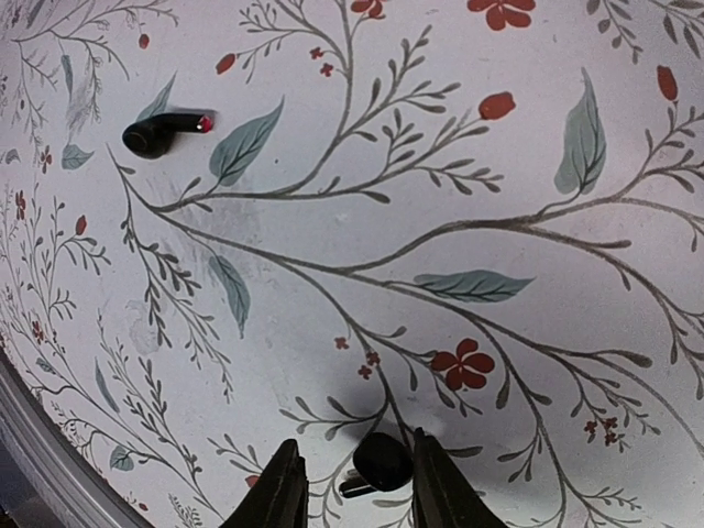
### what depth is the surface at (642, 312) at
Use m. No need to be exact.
0.08

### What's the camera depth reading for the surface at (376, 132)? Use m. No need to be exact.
0.09

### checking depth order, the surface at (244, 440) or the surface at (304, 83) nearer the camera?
surface at (304, 83)

